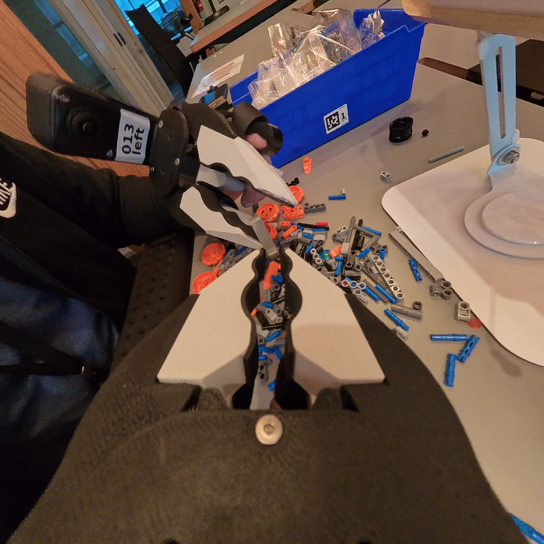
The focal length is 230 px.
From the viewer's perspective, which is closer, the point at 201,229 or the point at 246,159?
the point at 246,159

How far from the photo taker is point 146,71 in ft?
13.36

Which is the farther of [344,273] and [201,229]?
[344,273]

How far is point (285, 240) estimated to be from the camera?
0.30 metres

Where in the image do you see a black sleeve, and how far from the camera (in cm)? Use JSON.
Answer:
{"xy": [73, 200], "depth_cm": 33.3}

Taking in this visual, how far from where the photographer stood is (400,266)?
233 mm

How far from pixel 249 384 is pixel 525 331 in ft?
0.74

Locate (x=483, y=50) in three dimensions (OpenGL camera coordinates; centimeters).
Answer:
(15.1, 15.7, -16.2)

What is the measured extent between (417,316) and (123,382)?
0.21m

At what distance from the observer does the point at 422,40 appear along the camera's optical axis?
486mm

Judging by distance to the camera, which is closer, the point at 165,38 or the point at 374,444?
the point at 374,444

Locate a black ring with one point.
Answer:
(401,133)

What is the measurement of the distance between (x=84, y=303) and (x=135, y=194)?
0.610ft

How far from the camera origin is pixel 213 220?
0.601 feet

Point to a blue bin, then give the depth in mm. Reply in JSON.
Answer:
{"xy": [368, 88], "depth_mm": 356}

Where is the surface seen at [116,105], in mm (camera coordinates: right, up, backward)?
(-116, 124, -170)

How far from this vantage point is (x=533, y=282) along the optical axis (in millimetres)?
181

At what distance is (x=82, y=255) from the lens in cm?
30.8

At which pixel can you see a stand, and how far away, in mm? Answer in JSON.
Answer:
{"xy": [441, 206], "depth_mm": 249}

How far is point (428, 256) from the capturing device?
223 millimetres

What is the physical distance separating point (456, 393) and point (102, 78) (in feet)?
16.87
